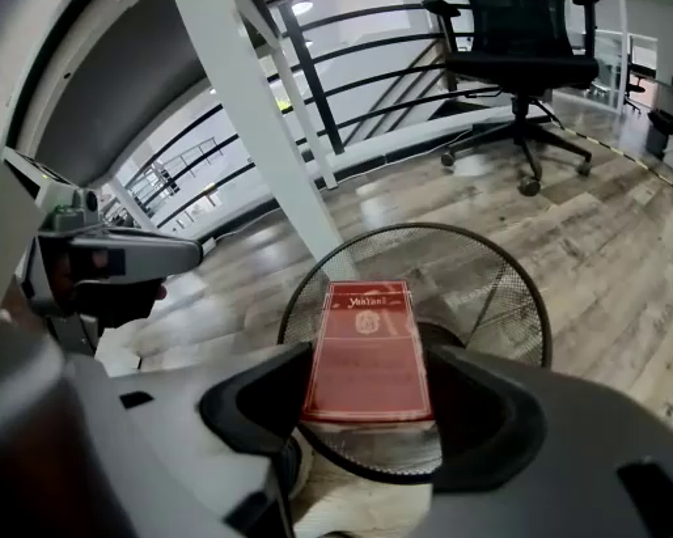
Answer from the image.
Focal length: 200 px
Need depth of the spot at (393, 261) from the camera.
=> 54.4 centimeters
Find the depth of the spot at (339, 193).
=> 93.0 centimeters
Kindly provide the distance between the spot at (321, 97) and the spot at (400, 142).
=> 47.6 centimeters
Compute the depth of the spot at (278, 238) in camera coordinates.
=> 86.3 centimeters
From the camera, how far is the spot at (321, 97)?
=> 79.0 centimeters
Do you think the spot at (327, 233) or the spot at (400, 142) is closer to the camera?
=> the spot at (327, 233)
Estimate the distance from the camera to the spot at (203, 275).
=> 95.1 centimeters
